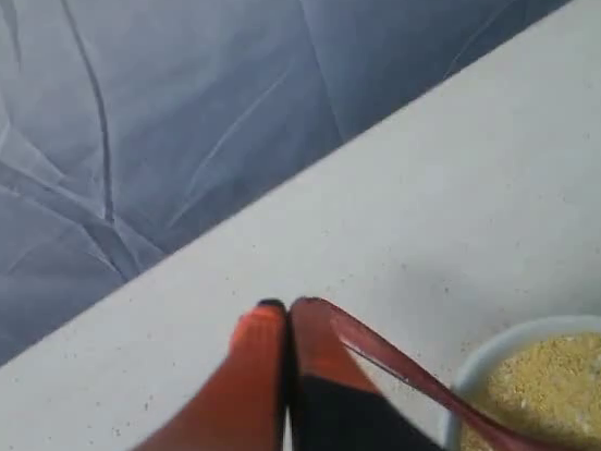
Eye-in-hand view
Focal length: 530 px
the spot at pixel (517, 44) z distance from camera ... 41 cm.
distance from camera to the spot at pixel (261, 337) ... 10 cm.
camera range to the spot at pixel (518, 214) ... 34 cm.
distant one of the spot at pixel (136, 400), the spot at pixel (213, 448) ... The spot at pixel (136, 400).
